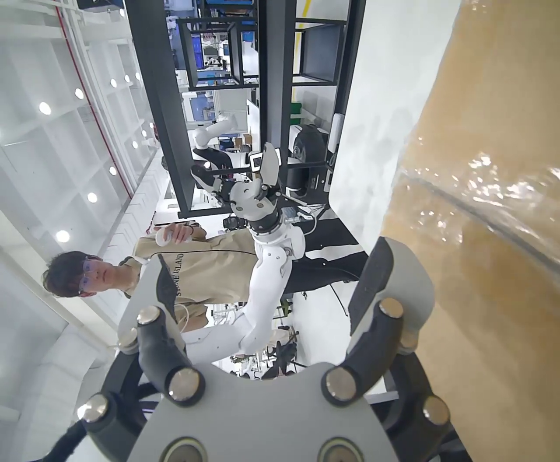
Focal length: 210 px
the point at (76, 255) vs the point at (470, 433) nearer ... The point at (470, 433)
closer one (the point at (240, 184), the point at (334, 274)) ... The point at (240, 184)
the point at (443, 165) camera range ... 11.7 centimetres
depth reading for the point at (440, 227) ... 12.4 centimetres
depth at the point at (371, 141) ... 41.9 centimetres
